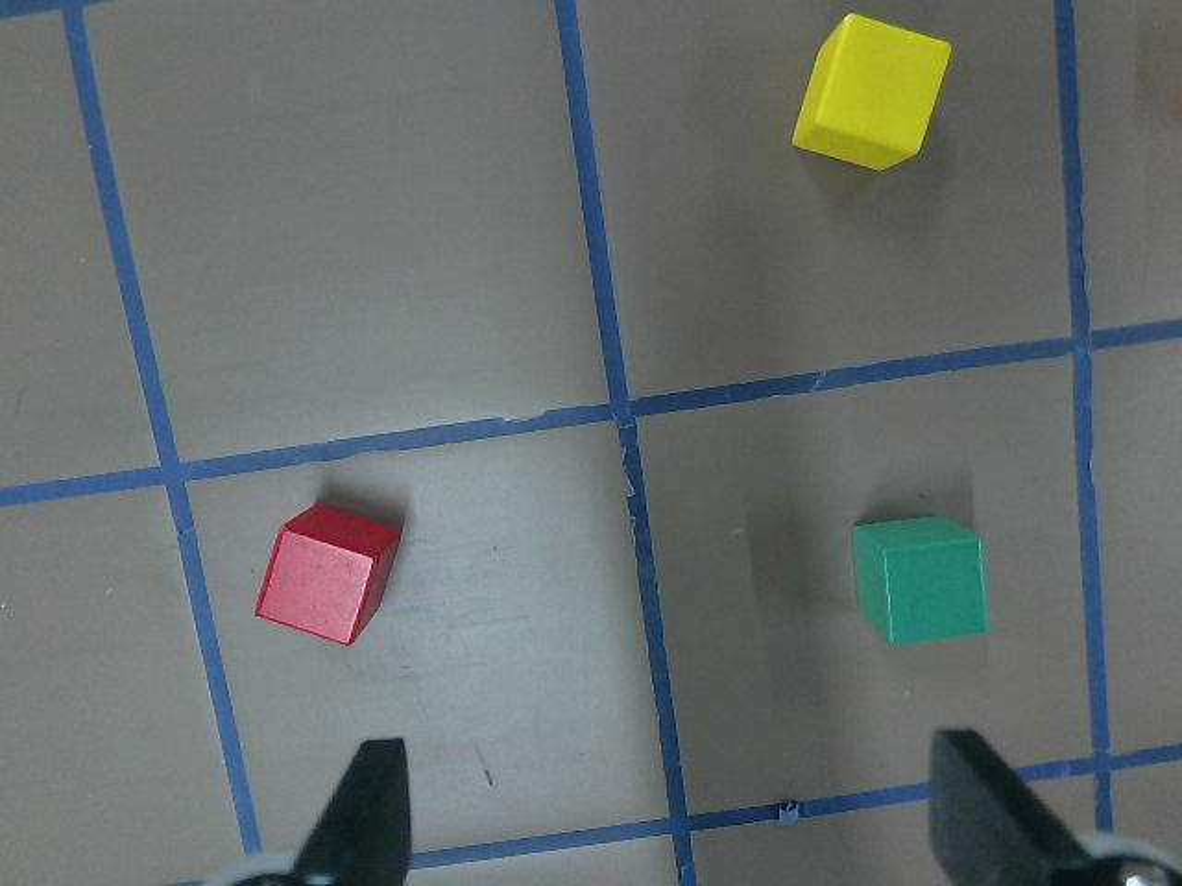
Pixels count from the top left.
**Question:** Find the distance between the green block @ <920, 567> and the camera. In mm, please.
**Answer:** 413 mm

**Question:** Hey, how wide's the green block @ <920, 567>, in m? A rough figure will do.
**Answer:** 0.07 m

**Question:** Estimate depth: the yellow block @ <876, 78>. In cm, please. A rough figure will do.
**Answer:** 38 cm

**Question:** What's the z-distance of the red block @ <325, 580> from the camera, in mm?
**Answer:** 411 mm

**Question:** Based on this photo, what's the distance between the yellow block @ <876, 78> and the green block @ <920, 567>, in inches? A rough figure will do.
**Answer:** 9 in

